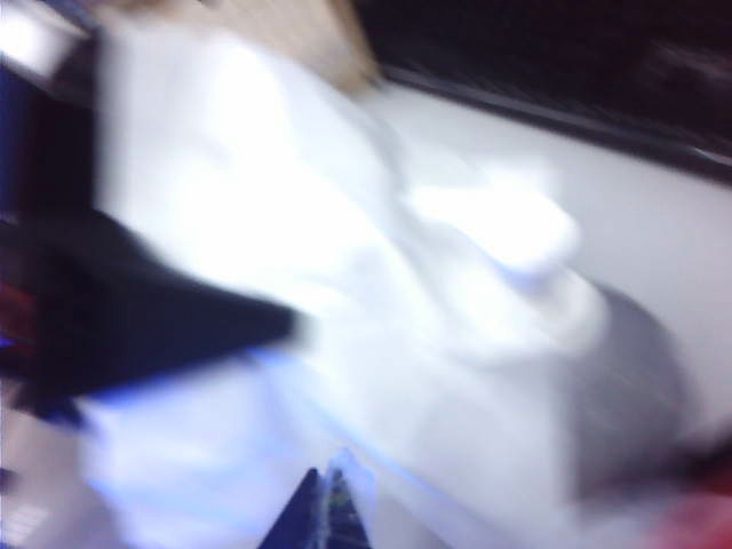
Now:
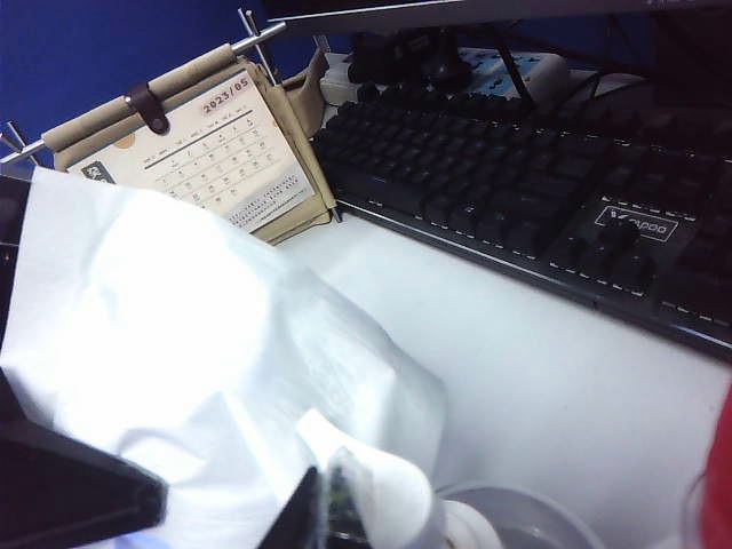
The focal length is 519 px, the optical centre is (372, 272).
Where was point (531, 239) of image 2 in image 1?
[586, 89]
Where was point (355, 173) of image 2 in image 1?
[395, 38]
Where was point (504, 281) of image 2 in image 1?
[553, 139]
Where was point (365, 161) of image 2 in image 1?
[405, 25]
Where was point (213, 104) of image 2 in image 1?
out of view
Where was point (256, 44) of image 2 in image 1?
out of view
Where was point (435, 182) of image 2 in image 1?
[482, 40]
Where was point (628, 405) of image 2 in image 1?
[677, 241]
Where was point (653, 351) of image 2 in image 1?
[703, 193]
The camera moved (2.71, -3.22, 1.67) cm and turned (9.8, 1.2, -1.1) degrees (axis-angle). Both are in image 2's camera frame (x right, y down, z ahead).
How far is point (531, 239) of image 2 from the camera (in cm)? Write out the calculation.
In image 1: (586, 89)
Lens distortion: small
Without the rotation = (586, 89) rotated by (-9.8, -1.2, 1.1) degrees = (567, 189)
Shift in y = 189 - 239 = -50 px
Pixels from centre = 189 - 272 = -83 px
Depth = (focal length * move down - pixels from centre * move ahead) / shift = (519 * (-3.22) - (-83) * 1.67) / (-50) = (-1671.18 - (-138.61)) / (-50) = -1532.57 / (-50) = 30.7 cm
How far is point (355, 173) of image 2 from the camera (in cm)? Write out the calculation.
In image 1: (395, 38)
Lens distortion: small
Without the rotation = (395, 38) rotated by (-9.8, -1.2, 1.1) degrees = (386, 139)
Shift in y = 139 - 173 = -34 px
Pixels from centre = 139 - 272 = -133 px
Depth = (focal length * move down - pixels from centre * move ahead) / shift = (519 * (-3.22) - (-133) * 1.67) / (-34) = (-1671.18 - (-222.11)) / (-34) = -1449.07 / (-34) = 42.6 cm
